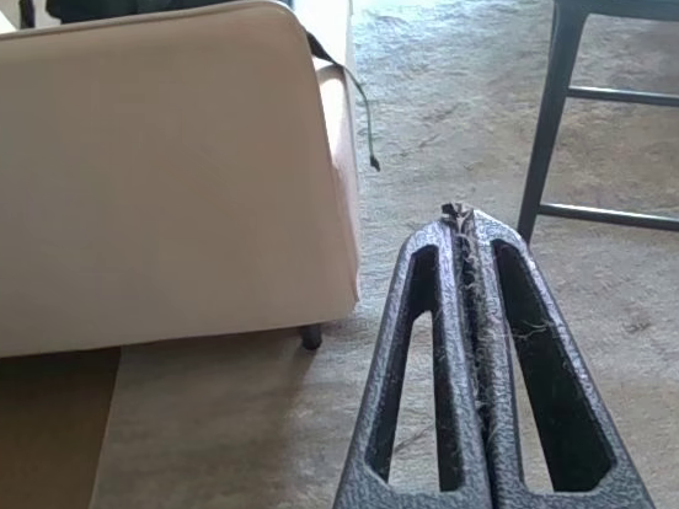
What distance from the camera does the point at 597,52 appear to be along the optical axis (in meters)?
1.781

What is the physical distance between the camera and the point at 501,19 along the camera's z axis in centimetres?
190.7

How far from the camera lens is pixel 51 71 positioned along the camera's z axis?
34.39 inches

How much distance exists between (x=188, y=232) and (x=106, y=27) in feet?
0.975

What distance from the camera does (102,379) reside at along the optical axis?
1.375 meters

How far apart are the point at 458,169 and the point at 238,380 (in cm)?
61.1

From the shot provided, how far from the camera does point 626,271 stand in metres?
1.353

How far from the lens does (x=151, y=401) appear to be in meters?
1.320

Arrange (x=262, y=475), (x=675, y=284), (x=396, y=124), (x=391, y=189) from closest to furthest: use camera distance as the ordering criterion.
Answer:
1. (x=262, y=475)
2. (x=675, y=284)
3. (x=391, y=189)
4. (x=396, y=124)

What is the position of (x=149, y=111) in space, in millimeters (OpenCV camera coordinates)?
(-212, -160, 913)

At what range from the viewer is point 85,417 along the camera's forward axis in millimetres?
1327

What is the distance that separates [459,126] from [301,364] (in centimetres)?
65.2

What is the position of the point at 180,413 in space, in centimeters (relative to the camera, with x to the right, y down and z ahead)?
(-25.6, 26.0, 129.7)

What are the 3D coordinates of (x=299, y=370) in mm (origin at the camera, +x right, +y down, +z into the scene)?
(-65, 195, 1317)

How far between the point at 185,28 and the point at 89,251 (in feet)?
1.216

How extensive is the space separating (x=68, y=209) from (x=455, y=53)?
1.098 meters

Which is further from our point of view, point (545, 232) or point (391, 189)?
point (391, 189)

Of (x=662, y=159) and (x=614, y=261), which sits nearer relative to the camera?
(x=614, y=261)

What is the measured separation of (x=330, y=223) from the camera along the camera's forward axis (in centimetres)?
105.9

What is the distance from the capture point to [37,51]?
858 mm

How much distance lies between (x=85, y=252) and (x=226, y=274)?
0.615 ft

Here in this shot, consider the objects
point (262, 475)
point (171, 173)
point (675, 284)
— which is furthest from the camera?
point (675, 284)

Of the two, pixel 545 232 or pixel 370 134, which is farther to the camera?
pixel 370 134
